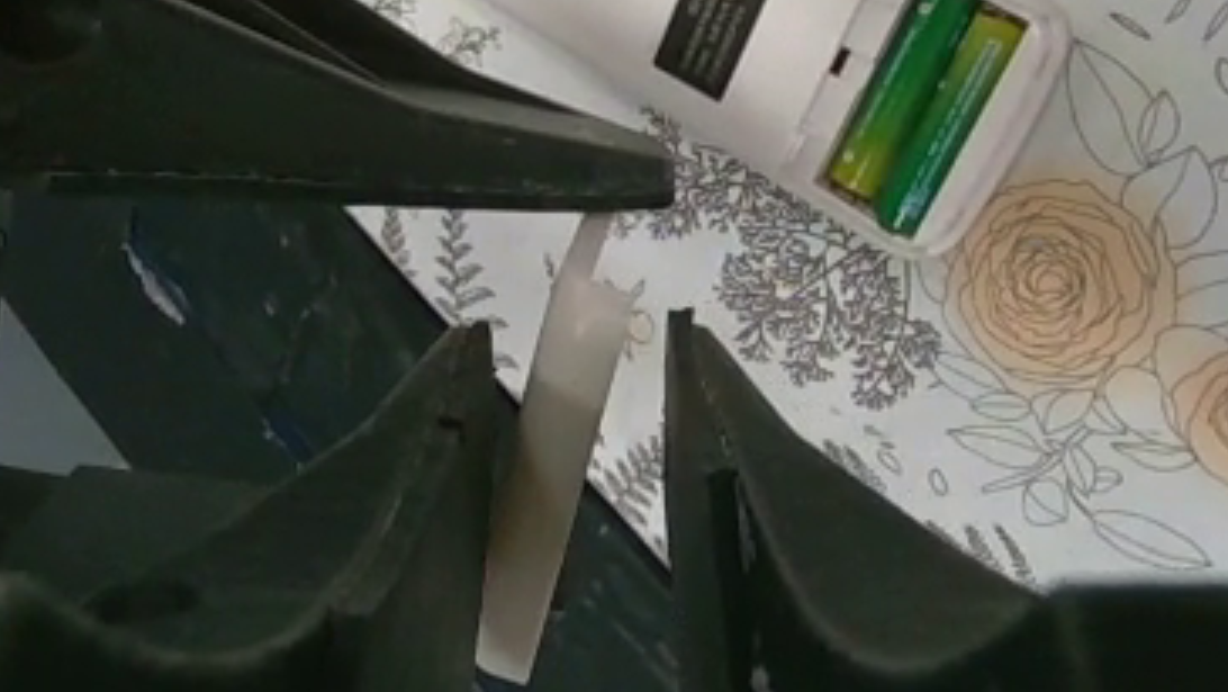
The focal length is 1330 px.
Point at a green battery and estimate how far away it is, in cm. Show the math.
Position in the image: (990, 38)
Edge pixels: (890, 228), (1004, 13)
Size in the image = sqrt((1004 - 890)^2 + (228 - 13)^2) = 243 px
Real size: about 4.4 cm
Depth = focal length * real size / size in the image = 1330 * 4.4 / 243 = 24.1 cm
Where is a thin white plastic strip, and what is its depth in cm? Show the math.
Position in the image: (585, 315)
Edge pixels: (489, 675), (597, 281)
Size in the image = sqrt((597 - 489)^2 + (675 - 281)^2) = 409 px
Real size: about 4.3 cm
Depth = focal length * real size / size in the image = 1330 * 4.3 / 409 = 14.0 cm
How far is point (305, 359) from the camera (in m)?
0.355
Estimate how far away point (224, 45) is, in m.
0.114
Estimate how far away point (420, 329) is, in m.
0.331
